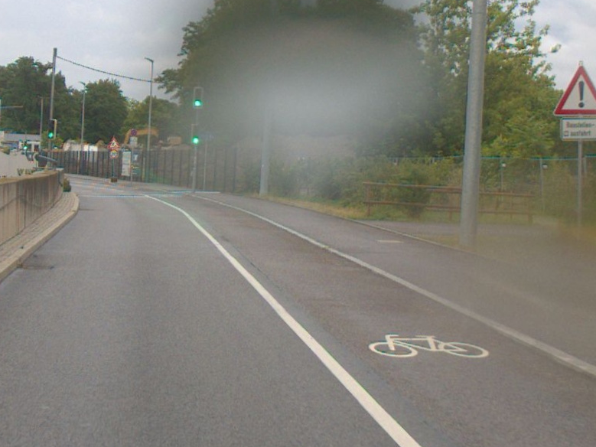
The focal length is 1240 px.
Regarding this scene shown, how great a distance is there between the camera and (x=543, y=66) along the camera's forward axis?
6039 centimetres

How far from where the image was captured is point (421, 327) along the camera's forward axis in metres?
11.9

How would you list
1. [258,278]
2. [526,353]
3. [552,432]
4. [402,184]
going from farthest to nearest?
[402,184]
[258,278]
[526,353]
[552,432]

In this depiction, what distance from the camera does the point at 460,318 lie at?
1268 centimetres

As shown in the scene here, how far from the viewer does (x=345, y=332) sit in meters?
11.6

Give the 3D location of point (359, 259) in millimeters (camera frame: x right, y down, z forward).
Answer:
(924, 525, 19201)

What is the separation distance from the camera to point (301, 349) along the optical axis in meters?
10.3

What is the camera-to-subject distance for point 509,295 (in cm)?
1455

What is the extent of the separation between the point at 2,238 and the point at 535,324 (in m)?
10.2

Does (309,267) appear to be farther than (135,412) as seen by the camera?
Yes

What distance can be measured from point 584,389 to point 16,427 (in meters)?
4.00

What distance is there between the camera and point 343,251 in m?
20.9

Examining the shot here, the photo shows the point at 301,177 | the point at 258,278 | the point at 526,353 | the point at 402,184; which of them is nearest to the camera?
the point at 526,353

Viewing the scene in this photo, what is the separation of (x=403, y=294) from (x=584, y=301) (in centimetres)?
205

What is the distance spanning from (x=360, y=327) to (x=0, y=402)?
4716 mm

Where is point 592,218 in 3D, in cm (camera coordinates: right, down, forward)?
(594, -12, 2585)

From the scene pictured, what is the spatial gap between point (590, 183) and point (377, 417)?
57.8 ft

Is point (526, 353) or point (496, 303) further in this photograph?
point (496, 303)

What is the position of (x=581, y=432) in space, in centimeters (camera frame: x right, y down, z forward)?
(165, 116, 753)

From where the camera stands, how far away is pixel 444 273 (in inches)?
676

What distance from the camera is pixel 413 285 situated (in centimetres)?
1550

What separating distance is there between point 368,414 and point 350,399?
0.54 m

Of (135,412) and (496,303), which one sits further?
(496,303)
